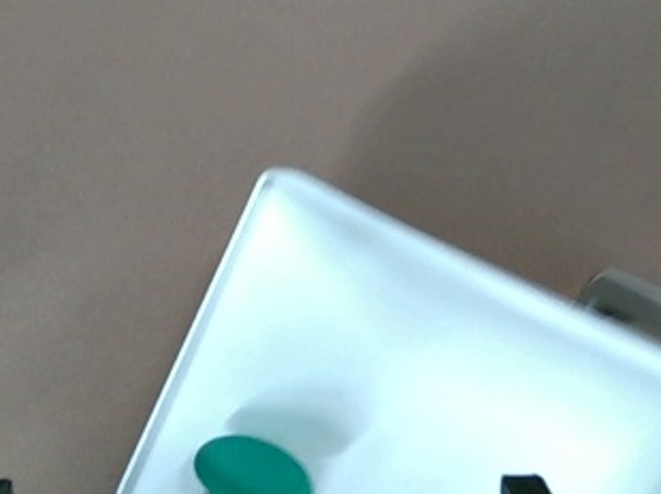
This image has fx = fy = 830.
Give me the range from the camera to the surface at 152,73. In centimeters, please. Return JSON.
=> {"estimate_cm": 33.6}
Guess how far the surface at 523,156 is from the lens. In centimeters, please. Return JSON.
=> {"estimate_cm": 34.9}
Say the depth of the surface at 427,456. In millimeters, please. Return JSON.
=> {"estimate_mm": 292}
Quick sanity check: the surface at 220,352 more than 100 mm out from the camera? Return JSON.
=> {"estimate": true}
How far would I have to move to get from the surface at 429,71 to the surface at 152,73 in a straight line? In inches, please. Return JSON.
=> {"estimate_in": 4.5}
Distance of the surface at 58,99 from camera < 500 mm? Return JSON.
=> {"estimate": true}
